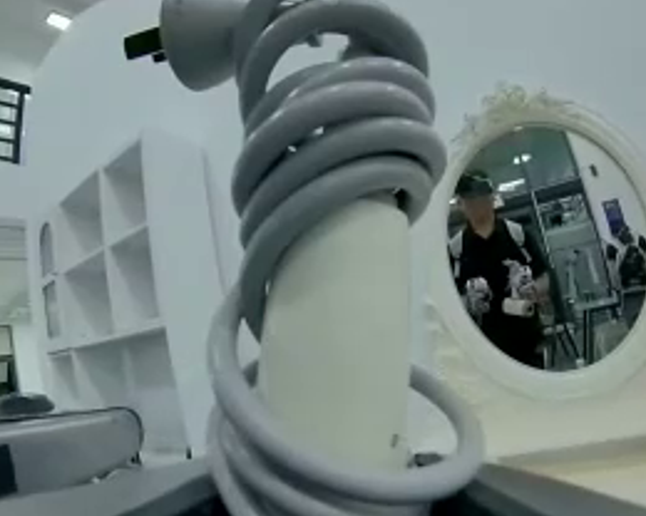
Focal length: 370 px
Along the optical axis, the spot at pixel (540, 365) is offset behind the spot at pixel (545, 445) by 12 cm.
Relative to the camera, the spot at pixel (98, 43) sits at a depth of 199 cm.
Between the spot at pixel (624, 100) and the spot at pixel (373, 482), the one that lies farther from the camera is the spot at pixel (624, 100).
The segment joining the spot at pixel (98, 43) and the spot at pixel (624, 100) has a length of 266 cm.
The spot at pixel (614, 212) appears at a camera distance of 67 cm.
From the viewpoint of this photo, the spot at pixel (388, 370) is 8 cm away.
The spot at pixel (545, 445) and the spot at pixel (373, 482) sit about 73 cm from each other.
